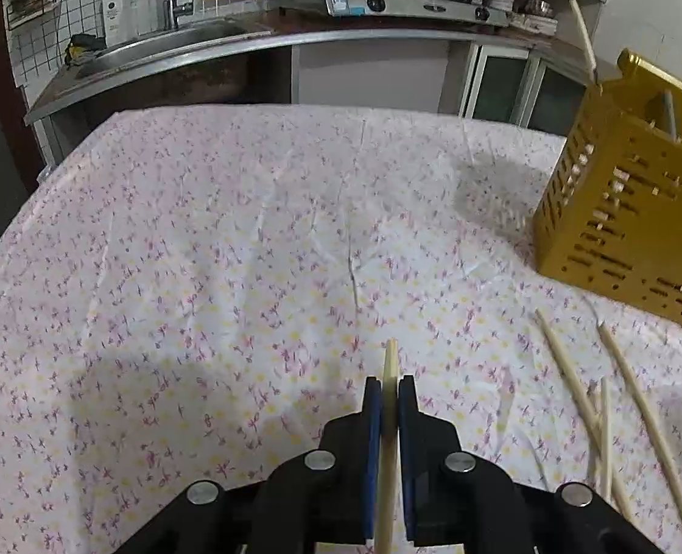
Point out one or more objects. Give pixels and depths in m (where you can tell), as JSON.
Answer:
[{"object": "table", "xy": [175, 287], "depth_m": 0.216}, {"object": "pale wooden chopstick", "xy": [382, 524]}]

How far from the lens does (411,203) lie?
0.279 metres

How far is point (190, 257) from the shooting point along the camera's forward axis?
0.763 feet

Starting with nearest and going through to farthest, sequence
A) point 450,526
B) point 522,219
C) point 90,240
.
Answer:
point 450,526 → point 90,240 → point 522,219

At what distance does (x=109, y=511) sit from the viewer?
0.412 feet

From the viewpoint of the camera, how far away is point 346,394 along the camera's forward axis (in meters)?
0.175

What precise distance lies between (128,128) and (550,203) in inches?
17.38

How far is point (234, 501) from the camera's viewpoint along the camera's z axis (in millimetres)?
70

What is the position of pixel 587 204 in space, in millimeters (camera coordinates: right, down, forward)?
(148, -47, 191)

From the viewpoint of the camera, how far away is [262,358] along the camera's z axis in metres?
0.187

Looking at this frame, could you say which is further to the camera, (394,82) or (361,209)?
(394,82)

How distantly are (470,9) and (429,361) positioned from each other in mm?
1238

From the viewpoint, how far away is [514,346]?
0.640ft

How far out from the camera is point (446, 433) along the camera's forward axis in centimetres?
8.7

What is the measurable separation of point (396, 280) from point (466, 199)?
4.41 inches

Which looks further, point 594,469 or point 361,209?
point 361,209

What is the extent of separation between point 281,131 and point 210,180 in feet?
0.335

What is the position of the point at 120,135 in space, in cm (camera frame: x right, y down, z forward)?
(-25.7, -16.2, 35.5)
